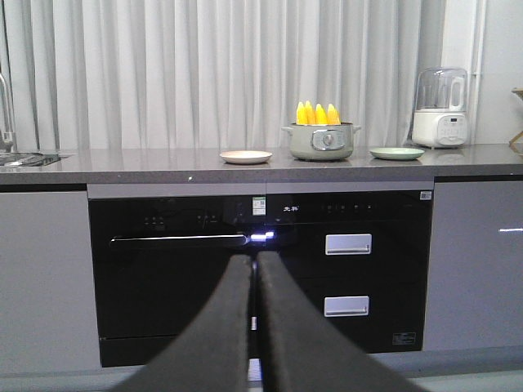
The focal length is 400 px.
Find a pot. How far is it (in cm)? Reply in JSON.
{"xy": [313, 142], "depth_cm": 148.7}
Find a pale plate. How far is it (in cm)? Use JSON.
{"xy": [243, 157], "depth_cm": 146.5}
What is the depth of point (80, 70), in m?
1.88
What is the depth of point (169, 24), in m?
1.86
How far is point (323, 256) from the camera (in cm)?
138.0
